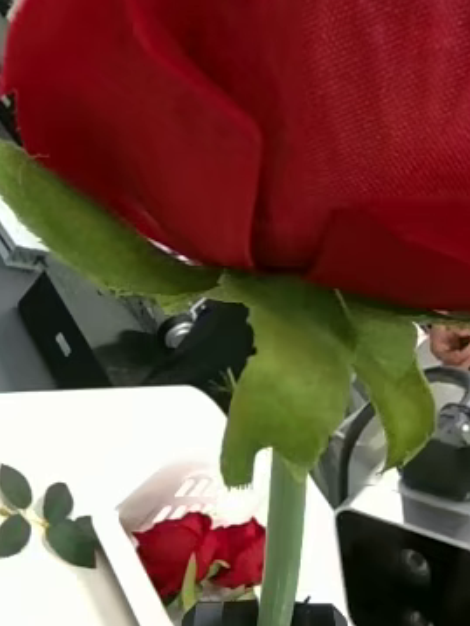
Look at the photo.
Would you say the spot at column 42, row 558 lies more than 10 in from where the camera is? Yes.
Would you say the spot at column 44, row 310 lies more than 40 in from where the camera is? Yes.
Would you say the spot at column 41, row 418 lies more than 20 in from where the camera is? Yes.
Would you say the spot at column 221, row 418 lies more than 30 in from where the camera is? Yes.
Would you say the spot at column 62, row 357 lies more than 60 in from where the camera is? Yes.
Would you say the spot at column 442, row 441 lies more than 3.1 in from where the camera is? Yes.
